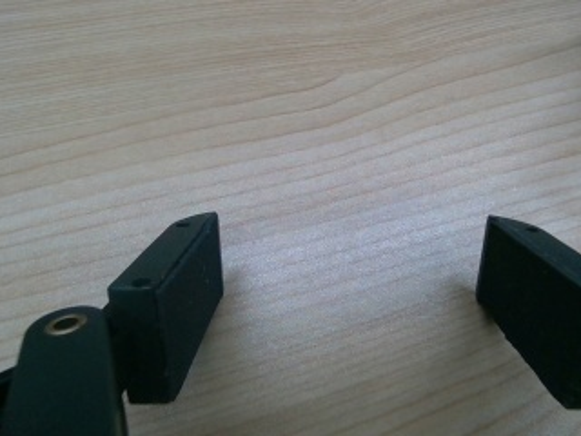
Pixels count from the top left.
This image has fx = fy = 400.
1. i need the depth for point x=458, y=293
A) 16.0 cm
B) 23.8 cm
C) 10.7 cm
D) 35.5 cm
C
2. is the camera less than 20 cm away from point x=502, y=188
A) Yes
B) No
A
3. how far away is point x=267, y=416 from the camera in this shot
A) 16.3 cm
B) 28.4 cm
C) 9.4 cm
C
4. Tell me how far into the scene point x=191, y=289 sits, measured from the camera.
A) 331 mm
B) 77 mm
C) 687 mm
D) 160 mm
B
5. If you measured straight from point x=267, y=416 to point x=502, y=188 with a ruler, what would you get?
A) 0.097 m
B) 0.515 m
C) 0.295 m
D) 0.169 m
A
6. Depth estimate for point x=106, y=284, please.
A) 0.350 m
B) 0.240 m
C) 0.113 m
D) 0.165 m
C
